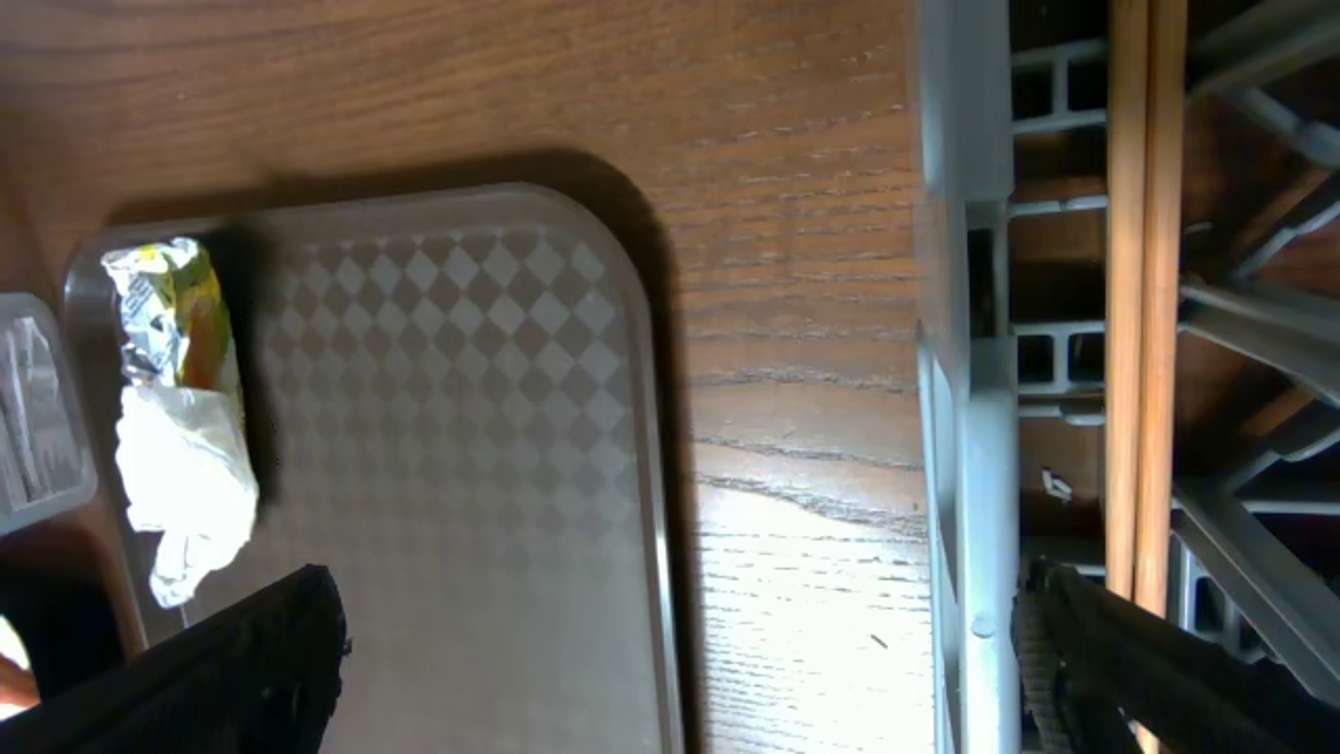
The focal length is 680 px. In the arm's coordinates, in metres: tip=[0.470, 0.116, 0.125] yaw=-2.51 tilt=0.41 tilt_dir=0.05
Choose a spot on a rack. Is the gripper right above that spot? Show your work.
Rack: at (964, 419)
Where the gripper would land: (809, 404)
Offset right in the picture ~ 0.038 m
Offset up in the picture ~ 0.025 m (as if seen from straight overhead; perspective puts the point's pixel below the landing spot)
Picture right, in the arm's axes = (cos(yaw), sin(yaw)) = (cos(-2.51), sin(-2.51)) = (-0.807, -0.590)
Picture up, in the arm's axes = (-sin(yaw), cos(yaw)) = (0.590, -0.807)
Move = offset right * picture right + offset up * picture up = 0.038 * (-0.807, -0.590) + 0.025 * (0.590, -0.807) = (-0.016, -0.043) m
Goal = tip + move = (0.470, 0.116) + (-0.016, -0.043) = (0.454, 0.073) m
Length of the move = sqrt((-0.016)**2 + (-0.043)**2) = 0.046 m
Lined up (within 0.02 m)? 0.046 >= 0.02, so no
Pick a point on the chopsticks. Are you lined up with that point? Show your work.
Chopsticks: at (1131, 294)
Where the gripper would land: (809, 404)
Offset right in the picture ~ 0.076 m
Offset up in the picture ~ 0.041 m
Picture right, in the arm's axes = (cos(yaw), sin(yaw)) = (cos(-2.51), sin(-2.51)) = (-0.807, -0.590)
Picture up, in the arm's axes = (-sin(yaw), cos(yaw)) = (0.590, -0.807)
Move = offset right * picture right + offset up * picture up = 0.076 * (-0.807, -0.590) + 0.041 * (0.590, -0.807) = (-0.037, -0.078) m
Goal = tip + move = (0.470, 0.116) + (-0.037, -0.078) = (0.433, 0.038) m
Length of the move = sqrt((-0.037)**2 + (-0.078)**2) = 0.086 m
Lined up (within 0.02 m)? 0.086 >= 0.02, so no
